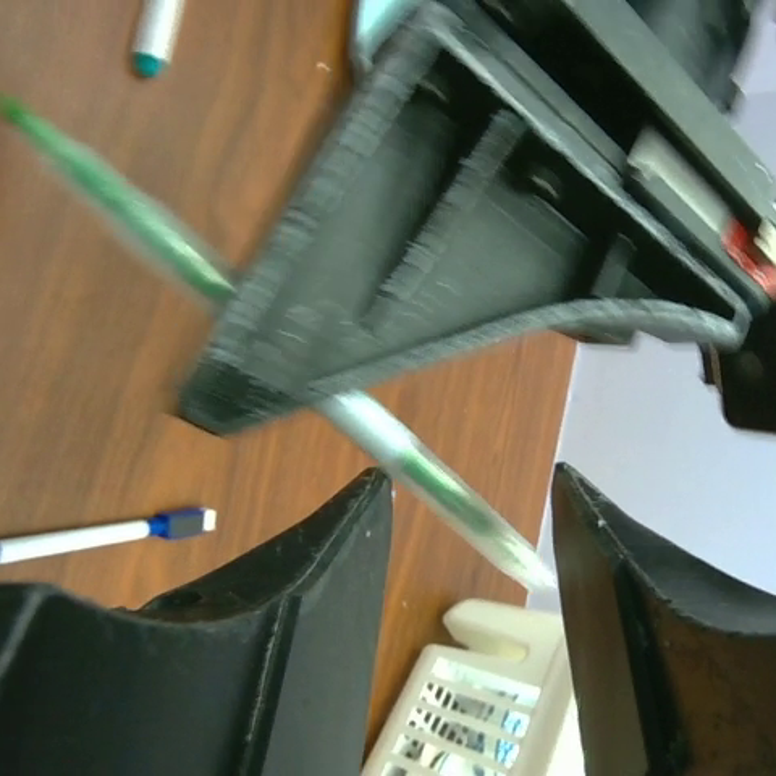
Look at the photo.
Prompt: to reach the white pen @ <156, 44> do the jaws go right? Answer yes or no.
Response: no

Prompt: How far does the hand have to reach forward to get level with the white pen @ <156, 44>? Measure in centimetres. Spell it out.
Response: twenty-four centimetres

